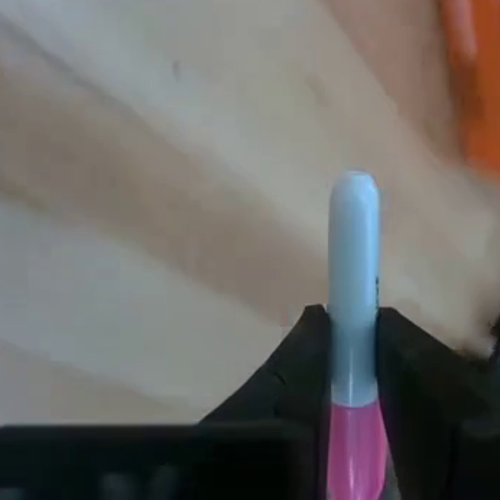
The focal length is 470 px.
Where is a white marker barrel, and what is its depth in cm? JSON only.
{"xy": [354, 197], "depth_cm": 9.1}
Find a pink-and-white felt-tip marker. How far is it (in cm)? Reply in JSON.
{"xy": [357, 444], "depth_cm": 10.1}
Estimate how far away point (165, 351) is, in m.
0.17
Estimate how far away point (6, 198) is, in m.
0.13
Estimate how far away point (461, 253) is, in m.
0.27
